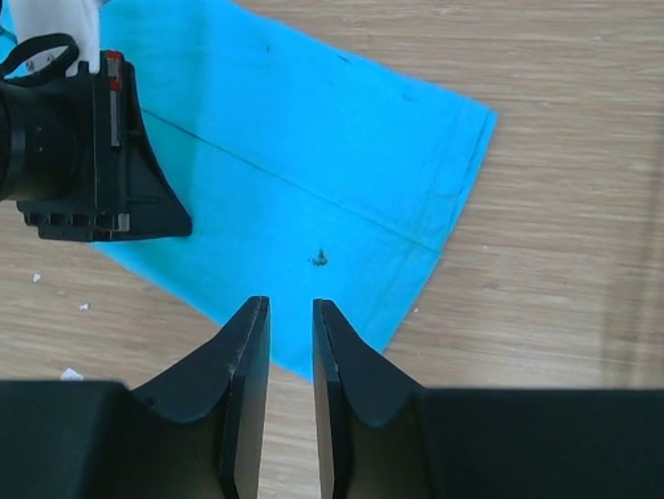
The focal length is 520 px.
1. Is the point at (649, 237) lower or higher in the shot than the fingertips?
higher
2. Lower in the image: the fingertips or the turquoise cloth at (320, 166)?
the fingertips
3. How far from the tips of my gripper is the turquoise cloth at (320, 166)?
about 224mm
